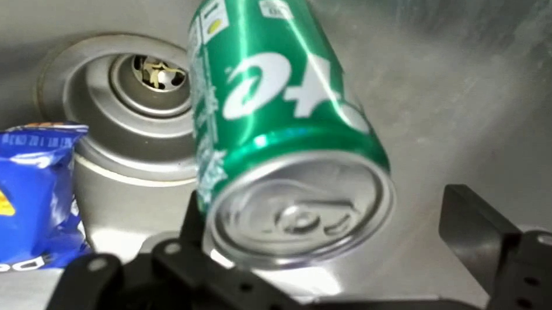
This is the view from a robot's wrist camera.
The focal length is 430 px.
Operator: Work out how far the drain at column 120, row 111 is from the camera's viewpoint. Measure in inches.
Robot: 8.6 inches, roughly.
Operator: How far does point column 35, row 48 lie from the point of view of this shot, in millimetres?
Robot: About 186 millimetres from the camera.
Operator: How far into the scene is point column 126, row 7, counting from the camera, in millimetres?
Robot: Roughly 173 millimetres from the viewpoint.
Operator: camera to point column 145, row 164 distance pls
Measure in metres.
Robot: Depth: 0.228 metres.
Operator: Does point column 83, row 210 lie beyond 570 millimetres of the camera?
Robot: Nope
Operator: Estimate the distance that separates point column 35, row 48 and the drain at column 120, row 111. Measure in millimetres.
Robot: Just about 49 millimetres.
